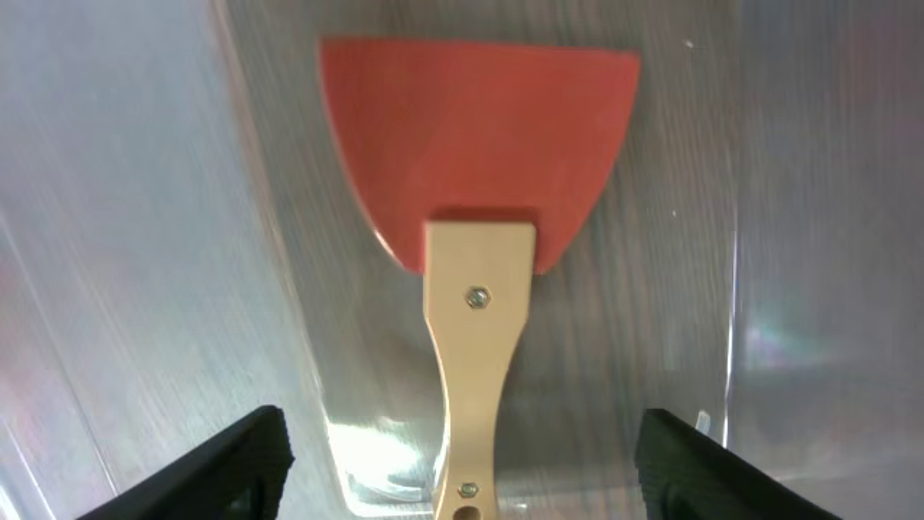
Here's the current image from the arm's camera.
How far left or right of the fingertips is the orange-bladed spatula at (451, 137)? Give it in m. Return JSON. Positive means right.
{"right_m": -0.002}
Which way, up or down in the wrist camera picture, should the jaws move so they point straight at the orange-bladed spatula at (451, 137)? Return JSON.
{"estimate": "up"}
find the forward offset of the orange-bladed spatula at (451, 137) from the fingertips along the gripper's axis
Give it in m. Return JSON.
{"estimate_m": 0.064}
